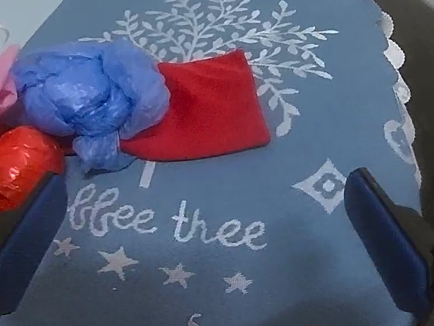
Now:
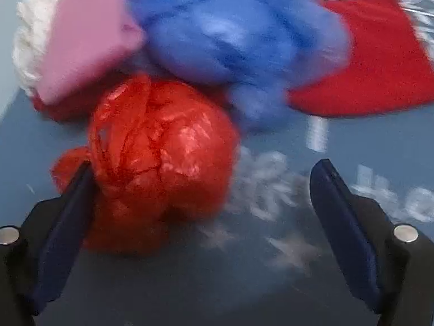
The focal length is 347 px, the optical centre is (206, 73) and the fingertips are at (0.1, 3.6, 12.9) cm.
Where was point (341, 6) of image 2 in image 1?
[186, 68]
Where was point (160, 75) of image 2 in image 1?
[28, 128]
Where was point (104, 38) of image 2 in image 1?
out of view
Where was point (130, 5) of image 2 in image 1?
[14, 77]
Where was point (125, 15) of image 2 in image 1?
[9, 85]
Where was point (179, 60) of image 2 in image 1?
[38, 118]
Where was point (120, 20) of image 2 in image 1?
[1, 90]
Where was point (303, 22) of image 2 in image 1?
[129, 88]
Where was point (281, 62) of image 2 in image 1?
[111, 119]
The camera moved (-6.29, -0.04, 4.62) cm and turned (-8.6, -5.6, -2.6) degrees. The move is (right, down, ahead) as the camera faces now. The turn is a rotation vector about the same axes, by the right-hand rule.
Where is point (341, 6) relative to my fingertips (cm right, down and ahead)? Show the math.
Same point in image 1: (186, 68)
Lens distortion: large, but it mostly cancels out here
Without the rotation = (186, 68) rotated by (8.6, 5.6, 2.6) degrees = (221, 15)
Parallax in x = 221 - 341 = -120 px
Pixels from centre = 221 - 206 = 15 px
Depth = (focal length * move right - pixels from centre * move ahead) / parallax = (347 * (-6.29) - 15 * 4.62) / (-120) = (-2182.63 - 69.3) / (-120) = -2251.93 / (-120) = 18.8 cm
Right of the camera: about 7.8 cm
Down from the camera: about -3.9 cm
Offset = (right, down, depth) - fingertips = (7.8, -3.9, 18.8) - (0.1, 3.6, 12.9) = (7.7, -7.5, 5.9) cm
Would the fingertips close on that exact spot? no
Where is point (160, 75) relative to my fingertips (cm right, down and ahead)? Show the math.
Same point in image 1: (28, 128)
Lens distortion: too large to triangulate
Depth by eye: about 13.6 cm
Right of the camera = (x - centre x) * depth / focal length = (160 - 206) * 13.6 / 347 = -1.8 cm
Down from the camera = (y - centre y) * depth / focal length = (75 - 73) * 13.6 / 347 = 0.1 cm
Offset = (right, down, depth) - fingertips = (-1.8, 0.1, 13.6) - (0.1, 3.6, 12.9) = (-1.9, -3.5, 0.7) cm
Would the fingertips close on that exact spot? no
